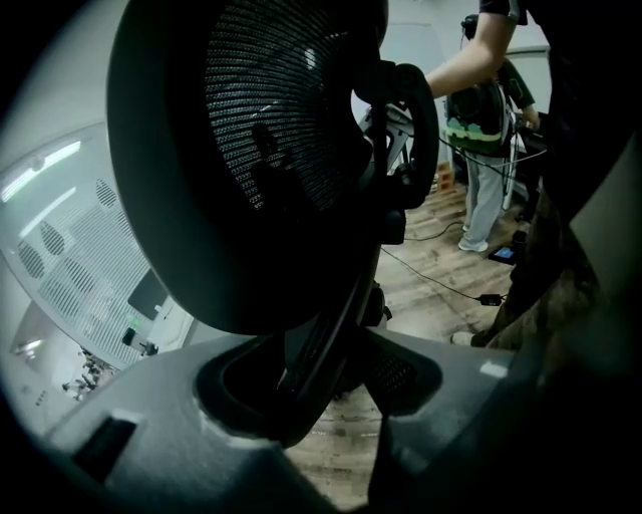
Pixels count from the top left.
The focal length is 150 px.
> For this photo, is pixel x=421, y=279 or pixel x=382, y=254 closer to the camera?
pixel x=421, y=279
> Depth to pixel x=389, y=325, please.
0.92 metres
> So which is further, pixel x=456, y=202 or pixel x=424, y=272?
pixel x=456, y=202
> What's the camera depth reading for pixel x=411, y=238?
1.34 metres
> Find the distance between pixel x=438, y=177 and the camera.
1.55 metres
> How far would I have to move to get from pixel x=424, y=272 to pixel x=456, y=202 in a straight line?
1.16 metres
